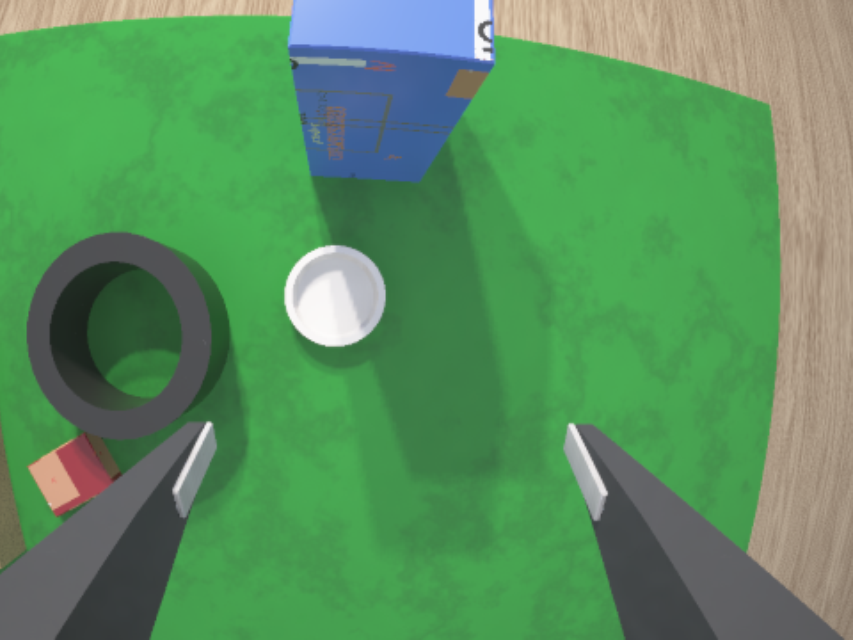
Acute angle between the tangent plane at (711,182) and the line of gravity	90 degrees
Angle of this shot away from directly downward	9 degrees
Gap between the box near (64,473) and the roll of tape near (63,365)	0.6 in
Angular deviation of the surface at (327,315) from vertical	90 degrees
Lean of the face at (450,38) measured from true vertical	90 degrees
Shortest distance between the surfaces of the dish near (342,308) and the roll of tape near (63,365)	1.4 in
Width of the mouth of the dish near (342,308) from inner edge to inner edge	1.9 in
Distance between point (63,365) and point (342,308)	6.3 in
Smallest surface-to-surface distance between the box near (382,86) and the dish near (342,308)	1.6 in
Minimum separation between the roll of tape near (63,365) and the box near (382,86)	3.2 in
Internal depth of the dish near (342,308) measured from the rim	0.4 in
